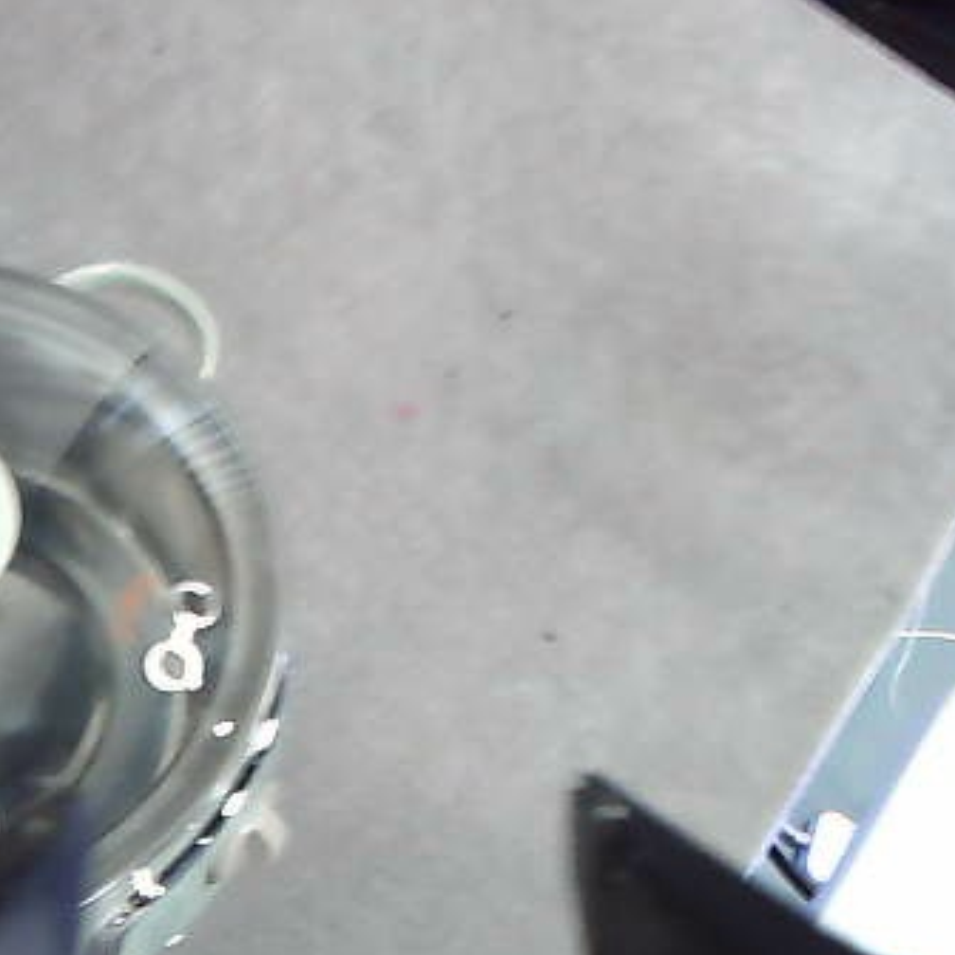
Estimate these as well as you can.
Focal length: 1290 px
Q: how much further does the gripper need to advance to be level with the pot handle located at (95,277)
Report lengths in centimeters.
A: 38.2
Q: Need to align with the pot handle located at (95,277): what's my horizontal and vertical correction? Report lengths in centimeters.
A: left: 8.8 / up: 0.2
